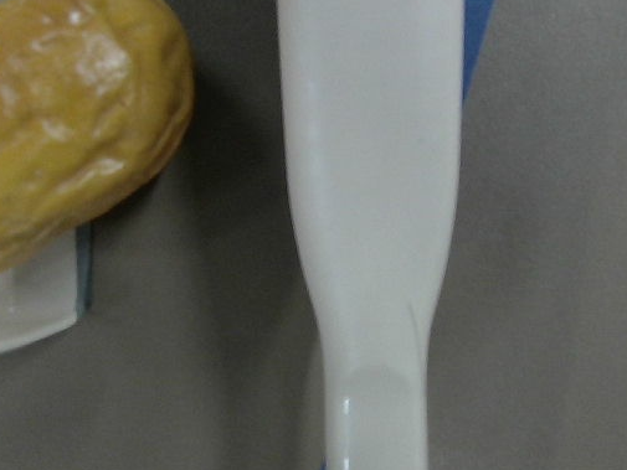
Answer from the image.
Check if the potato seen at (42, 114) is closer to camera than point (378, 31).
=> No.
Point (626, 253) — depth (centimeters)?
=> Point (626, 253) sits about 18.1 centimeters away.
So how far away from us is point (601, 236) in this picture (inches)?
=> About 7.1 inches.
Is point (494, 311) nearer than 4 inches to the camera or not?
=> No.
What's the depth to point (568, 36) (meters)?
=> Roughly 0.178 meters.
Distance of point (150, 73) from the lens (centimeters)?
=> The depth is 13.6 centimeters.
